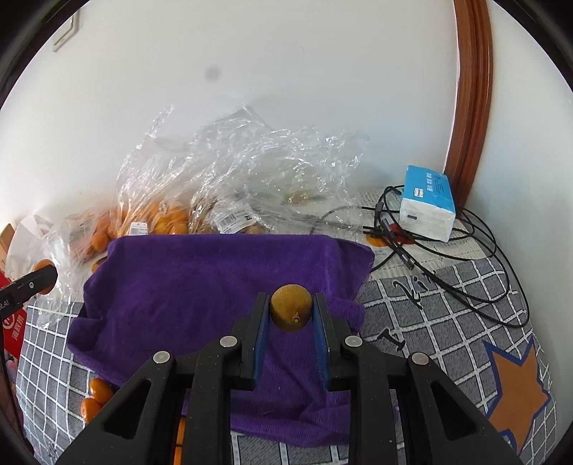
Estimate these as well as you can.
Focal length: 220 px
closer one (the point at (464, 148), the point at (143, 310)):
the point at (143, 310)
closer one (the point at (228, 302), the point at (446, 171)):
the point at (228, 302)
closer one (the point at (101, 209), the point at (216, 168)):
the point at (216, 168)
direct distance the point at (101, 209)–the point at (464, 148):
82 cm
